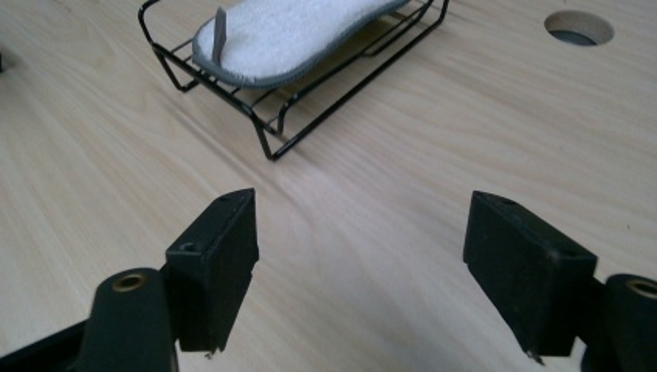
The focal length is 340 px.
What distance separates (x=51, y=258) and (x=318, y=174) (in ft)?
0.524

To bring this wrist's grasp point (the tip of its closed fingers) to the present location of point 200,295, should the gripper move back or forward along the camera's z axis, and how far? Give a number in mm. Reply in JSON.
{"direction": "back", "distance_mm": 45}

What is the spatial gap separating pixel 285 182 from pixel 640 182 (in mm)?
203

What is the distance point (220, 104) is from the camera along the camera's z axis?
247mm

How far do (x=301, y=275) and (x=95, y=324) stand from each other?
0.415 feet

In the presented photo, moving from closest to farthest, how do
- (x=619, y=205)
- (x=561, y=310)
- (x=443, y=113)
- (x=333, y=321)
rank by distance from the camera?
(x=561, y=310) < (x=333, y=321) < (x=619, y=205) < (x=443, y=113)

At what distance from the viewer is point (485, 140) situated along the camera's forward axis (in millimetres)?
212

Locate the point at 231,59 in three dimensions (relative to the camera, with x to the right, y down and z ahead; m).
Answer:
(-0.056, -0.074, 0.197)

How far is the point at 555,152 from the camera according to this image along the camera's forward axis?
20.4 centimetres

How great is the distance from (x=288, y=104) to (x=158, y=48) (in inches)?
3.82

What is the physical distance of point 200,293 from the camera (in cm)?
6.7

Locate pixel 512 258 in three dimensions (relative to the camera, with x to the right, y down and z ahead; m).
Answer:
(0.043, 0.017, 0.078)

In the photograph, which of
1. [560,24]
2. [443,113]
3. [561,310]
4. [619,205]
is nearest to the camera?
[561,310]

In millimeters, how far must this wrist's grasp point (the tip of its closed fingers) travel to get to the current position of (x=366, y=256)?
73

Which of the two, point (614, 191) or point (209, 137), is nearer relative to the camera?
point (614, 191)

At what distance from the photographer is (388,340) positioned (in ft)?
0.509

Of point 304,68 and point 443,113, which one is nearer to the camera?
point 304,68

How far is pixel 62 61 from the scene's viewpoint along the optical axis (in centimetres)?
29.1

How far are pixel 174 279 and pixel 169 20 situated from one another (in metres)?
0.323

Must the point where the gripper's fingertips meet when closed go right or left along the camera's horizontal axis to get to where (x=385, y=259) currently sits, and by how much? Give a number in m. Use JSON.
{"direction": "right", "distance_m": 0.021}

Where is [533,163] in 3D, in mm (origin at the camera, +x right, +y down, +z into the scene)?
(123, -13, 200)

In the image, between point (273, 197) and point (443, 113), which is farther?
point (443, 113)

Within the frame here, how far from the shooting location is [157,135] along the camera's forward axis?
23.5cm

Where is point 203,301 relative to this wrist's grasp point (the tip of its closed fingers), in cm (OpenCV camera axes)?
(-3.4, 1.7, -4.5)

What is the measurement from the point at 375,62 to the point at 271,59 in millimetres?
98

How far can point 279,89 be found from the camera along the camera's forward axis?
0.250m

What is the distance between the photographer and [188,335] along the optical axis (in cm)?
6.9
